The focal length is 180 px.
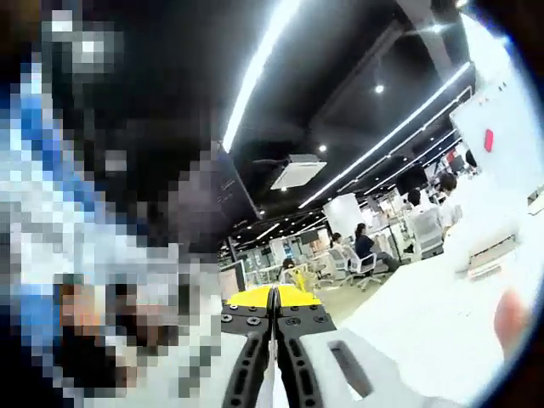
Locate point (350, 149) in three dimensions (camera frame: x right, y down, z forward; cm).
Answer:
(182.5, -134.2, 376.1)

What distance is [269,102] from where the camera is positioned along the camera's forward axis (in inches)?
84.40

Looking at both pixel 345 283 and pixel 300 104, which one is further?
pixel 345 283

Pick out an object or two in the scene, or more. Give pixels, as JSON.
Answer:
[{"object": "table", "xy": [425, 314]}, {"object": "whiteboard", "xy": [501, 119]}, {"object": "printer", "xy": [491, 242]}]

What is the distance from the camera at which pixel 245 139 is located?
269.0 centimetres

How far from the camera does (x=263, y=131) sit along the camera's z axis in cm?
263.7

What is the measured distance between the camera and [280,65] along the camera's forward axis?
5.350 ft

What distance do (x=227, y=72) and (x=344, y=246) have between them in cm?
344.1

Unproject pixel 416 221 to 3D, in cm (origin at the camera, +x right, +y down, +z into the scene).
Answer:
(182.9, 19.2, 173.7)

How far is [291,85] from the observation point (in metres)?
1.95

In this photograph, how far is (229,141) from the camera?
2102 millimetres

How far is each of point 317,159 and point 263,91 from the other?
74.99 inches

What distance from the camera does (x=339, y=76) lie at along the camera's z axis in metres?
1.89

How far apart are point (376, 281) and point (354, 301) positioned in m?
0.70

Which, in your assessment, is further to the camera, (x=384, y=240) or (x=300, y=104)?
(x=384, y=240)

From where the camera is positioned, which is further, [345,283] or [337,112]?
[345,283]

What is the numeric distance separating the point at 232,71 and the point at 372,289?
369.2 cm

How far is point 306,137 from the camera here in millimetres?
3039
